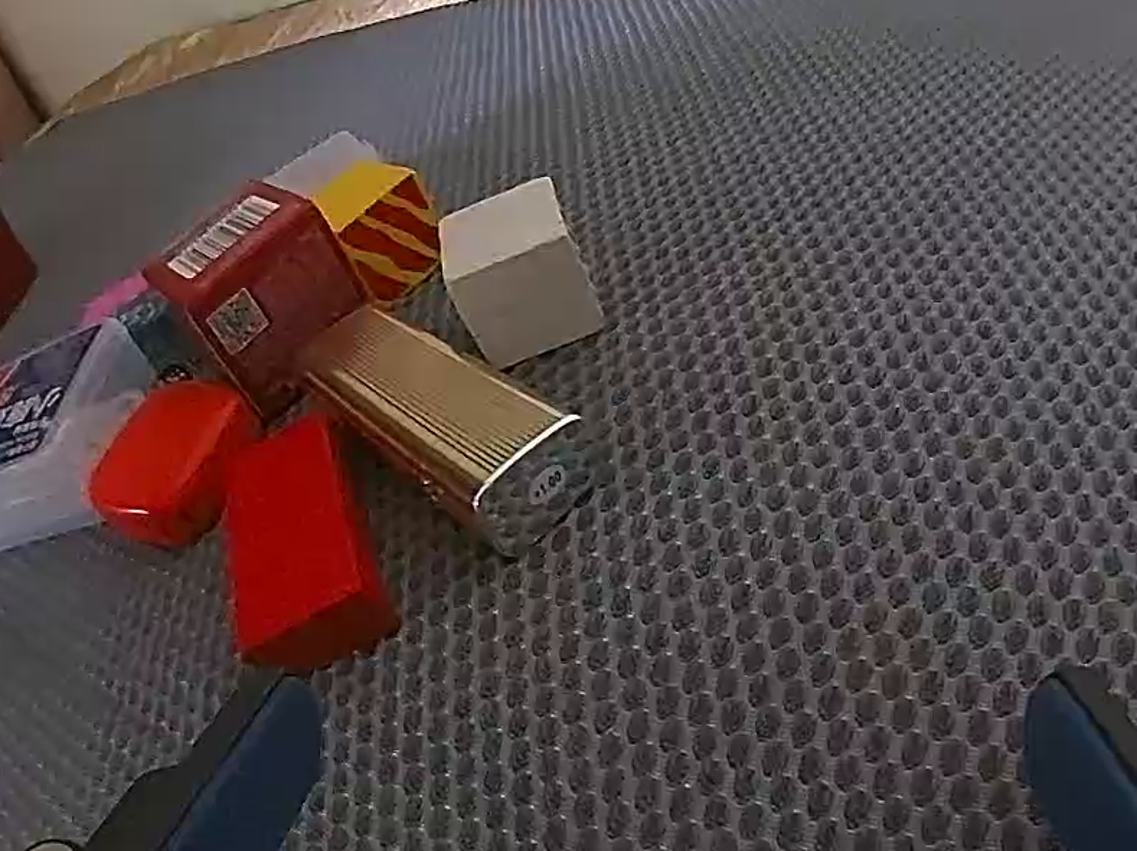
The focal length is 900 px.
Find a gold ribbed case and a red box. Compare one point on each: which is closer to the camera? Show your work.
Gold ribbed case: pixel (496, 455), depth ≈ 18.3 cm
Red box: pixel (255, 281), depth ≈ 22.4 cm
Depths: 18.3 < 22.4
Closer to the camera: gold ribbed case
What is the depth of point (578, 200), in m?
0.28
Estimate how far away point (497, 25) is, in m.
0.41
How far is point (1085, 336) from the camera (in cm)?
19.2
